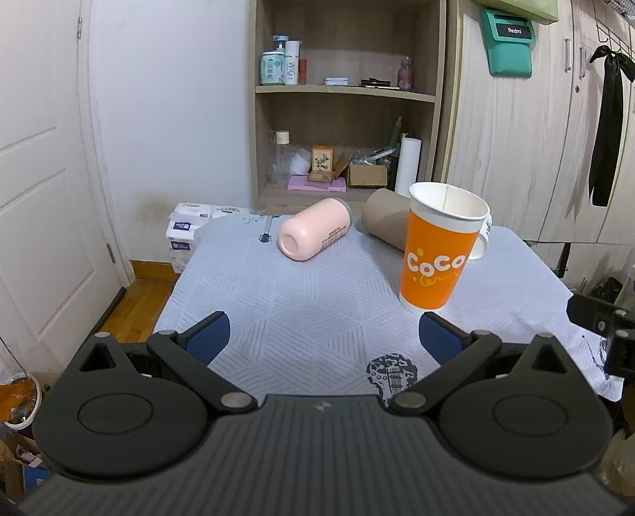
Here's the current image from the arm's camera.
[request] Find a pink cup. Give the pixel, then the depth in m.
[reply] (315,228), 0.39 m
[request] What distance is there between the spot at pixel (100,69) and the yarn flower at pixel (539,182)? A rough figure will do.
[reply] Not in this picture.
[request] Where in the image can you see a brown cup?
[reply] (387,222)
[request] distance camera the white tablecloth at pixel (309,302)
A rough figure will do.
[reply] About 0.33 m.
